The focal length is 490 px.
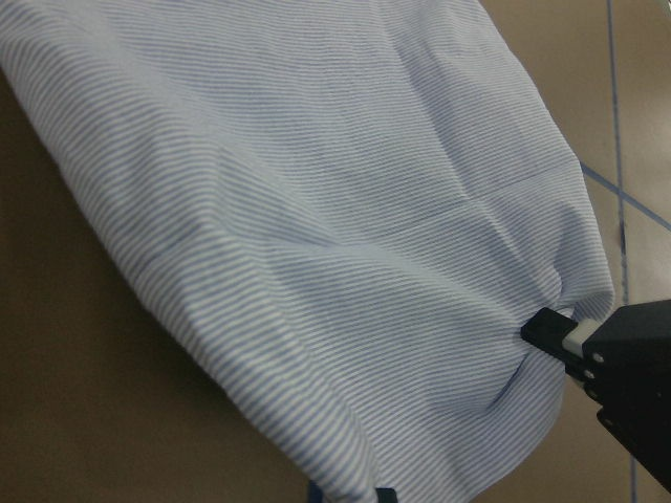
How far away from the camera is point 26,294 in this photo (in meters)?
0.194

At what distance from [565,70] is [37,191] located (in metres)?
0.538

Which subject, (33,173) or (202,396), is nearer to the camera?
(33,173)

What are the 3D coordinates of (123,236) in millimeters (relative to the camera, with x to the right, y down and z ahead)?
(-77, -7, 176)

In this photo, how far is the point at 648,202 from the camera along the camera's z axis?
625 millimetres

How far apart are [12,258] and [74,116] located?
0.210 feet

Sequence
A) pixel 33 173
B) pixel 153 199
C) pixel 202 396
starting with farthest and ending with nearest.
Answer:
pixel 202 396 → pixel 33 173 → pixel 153 199

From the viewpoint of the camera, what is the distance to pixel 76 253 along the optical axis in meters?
0.207

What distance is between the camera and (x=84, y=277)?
207mm

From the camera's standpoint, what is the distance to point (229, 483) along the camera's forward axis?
23.3 centimetres

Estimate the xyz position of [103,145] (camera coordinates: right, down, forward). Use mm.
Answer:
(-83, -39, 174)

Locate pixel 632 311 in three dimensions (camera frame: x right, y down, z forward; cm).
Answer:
(15.3, 3.0, 25.0)

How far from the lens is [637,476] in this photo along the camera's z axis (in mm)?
495

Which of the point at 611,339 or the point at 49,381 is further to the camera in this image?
the point at 611,339

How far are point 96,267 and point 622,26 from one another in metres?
0.754

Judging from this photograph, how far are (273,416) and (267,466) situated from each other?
93 millimetres

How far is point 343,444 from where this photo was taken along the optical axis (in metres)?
0.177

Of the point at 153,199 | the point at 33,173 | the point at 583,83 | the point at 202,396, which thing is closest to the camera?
the point at 153,199

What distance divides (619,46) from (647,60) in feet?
0.331

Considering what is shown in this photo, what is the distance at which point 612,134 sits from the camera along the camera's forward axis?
1.932ft

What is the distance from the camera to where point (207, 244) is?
17.6cm

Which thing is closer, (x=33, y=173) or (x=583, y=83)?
(x=33, y=173)
